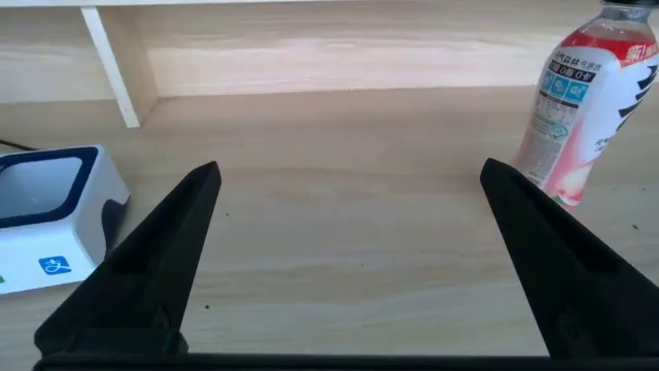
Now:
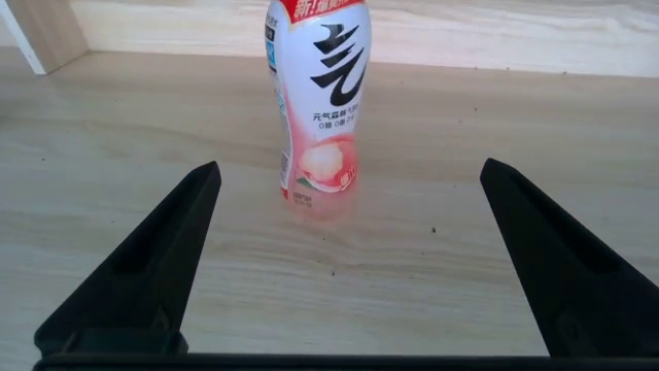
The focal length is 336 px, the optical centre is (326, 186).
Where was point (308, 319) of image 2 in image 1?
hidden
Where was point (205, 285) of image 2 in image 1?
[505, 295]
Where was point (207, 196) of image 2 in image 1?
on the gripper
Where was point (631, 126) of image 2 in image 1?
out of view
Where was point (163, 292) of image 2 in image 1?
on the gripper
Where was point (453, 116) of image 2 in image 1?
hidden
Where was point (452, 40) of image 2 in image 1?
[519, 64]
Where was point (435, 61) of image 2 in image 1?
[503, 82]
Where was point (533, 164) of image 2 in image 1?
[642, 157]
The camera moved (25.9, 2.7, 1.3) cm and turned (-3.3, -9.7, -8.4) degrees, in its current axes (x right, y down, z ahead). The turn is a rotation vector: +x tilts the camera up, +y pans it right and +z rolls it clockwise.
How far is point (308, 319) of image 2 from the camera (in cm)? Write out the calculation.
Same point in image 1: hidden, so can't triangulate
Estimated depth ≈ 21.7 cm
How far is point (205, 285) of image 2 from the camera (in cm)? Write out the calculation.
Same point in image 1: (505, 295)
Lens distortion: small
Without the rotation = (505, 295) rotated by (3.3, 9.7, 8.4) degrees = (562, 316)
Parallax in x = 562 - 205 = 357 px
Pixels from centre = 562 - 326 = 236 px
Depth = (focal length × move right - pixels from centre × move ahead) / parallax = (336 × 25.9 - 236 × 1.3) / 357 = (8702.4 - 306.8) / 357 = 8395.6 / 357 = 23.5 cm
